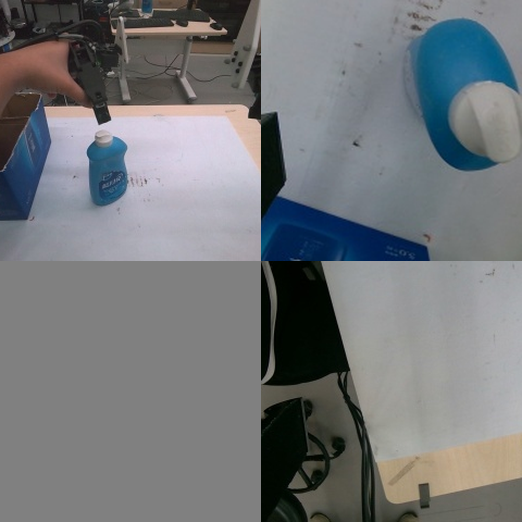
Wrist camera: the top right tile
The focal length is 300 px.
Prompt: How far is the surface at 380,115 to the surface at 510,158? Reply in plain English.
Response: Straight line: 20.8 centimeters.

Prompt: distance the surface at 330,225 and the blue bottle seen at 462,92
Reply in plain English.
Response: Around 24.3 centimeters.

Prompt: I'd like the distance from the camera to the surface at 380,115. Reply in plain English.
Response: Maybe 32.2 centimeters.

